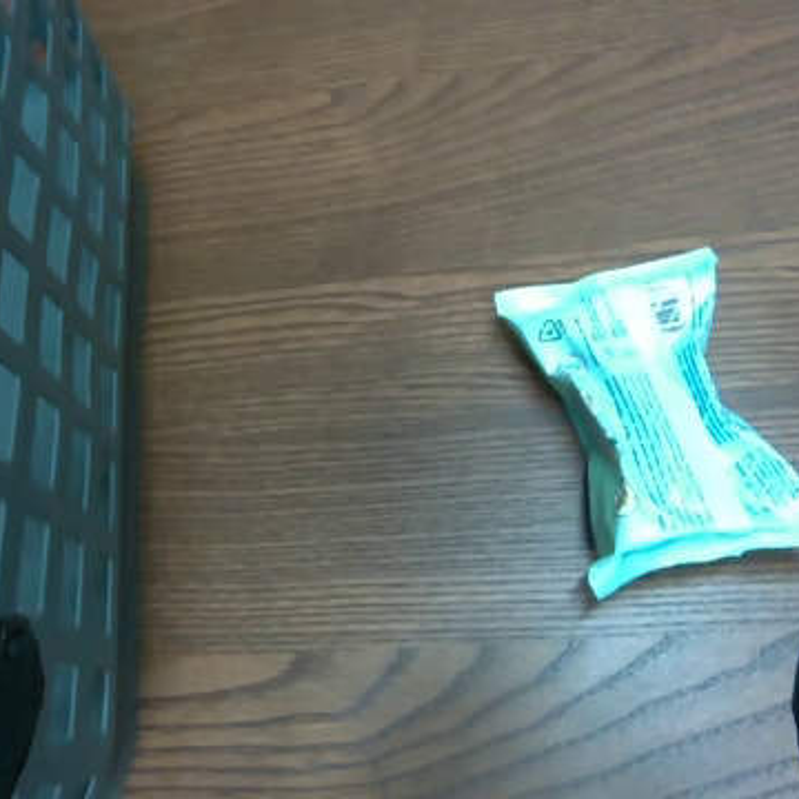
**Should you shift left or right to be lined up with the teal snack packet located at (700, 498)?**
right

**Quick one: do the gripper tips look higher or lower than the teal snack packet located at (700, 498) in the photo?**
lower

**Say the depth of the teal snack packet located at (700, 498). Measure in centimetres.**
23.5

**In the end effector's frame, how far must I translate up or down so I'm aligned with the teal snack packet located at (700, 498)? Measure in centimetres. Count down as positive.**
6.0

